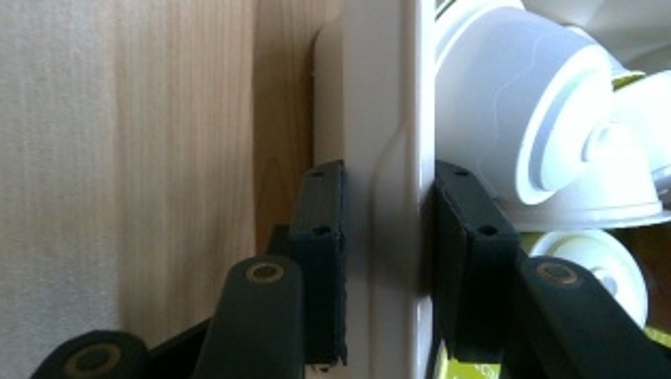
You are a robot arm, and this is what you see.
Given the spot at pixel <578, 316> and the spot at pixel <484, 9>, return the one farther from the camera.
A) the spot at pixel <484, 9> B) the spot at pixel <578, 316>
A) the spot at pixel <484, 9>
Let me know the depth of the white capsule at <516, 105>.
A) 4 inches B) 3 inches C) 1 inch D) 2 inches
A) 4 inches
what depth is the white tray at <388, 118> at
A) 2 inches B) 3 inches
B) 3 inches
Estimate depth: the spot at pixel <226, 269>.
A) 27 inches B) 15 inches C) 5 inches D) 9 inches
C) 5 inches
